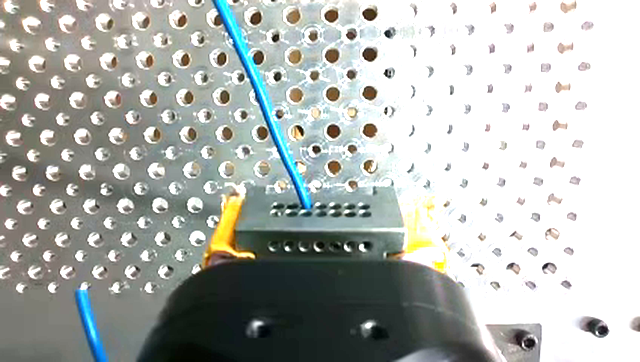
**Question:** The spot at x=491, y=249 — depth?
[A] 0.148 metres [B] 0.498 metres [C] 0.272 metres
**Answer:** C

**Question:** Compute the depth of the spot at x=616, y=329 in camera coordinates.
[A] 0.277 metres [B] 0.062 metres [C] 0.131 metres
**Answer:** A

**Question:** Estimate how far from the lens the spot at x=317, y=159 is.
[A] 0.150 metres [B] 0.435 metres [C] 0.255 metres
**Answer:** C

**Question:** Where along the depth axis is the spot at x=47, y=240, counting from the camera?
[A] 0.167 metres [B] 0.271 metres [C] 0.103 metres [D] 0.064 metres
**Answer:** B

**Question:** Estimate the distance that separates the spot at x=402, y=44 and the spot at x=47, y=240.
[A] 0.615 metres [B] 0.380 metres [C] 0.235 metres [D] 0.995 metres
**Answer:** C

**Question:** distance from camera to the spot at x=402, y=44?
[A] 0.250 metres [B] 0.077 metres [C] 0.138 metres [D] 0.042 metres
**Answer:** A

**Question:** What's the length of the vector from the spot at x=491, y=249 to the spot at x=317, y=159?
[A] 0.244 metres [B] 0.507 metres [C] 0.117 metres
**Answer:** C

